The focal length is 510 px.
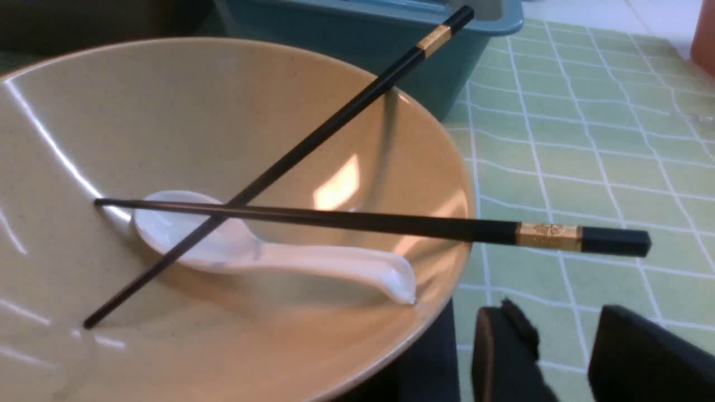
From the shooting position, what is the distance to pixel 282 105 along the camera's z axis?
25.2 cm

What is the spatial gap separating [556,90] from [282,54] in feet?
0.852

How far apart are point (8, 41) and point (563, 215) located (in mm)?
395

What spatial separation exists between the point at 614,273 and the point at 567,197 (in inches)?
2.40

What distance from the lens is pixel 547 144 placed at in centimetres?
35.9

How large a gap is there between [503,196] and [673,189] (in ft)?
0.369

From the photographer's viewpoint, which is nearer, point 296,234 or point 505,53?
point 296,234

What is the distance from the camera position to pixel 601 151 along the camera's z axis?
0.355 meters

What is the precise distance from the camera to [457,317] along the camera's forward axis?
0.247 m

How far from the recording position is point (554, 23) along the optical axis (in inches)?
20.26

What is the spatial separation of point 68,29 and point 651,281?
0.393 meters

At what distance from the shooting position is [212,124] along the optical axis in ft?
0.849

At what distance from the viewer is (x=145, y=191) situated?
249 millimetres

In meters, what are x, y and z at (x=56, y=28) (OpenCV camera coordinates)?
(-0.210, -0.123, 0.342)

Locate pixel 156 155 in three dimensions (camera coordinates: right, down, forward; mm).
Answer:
(-105, -27, 253)

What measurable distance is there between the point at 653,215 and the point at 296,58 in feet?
0.753

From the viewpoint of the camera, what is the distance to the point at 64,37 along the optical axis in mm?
349

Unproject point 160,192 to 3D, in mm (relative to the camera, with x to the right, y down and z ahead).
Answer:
(-101, -9, 249)

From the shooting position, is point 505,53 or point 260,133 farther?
point 505,53

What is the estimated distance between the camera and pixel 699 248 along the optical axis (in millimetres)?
289

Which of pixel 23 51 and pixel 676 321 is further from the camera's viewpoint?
pixel 23 51
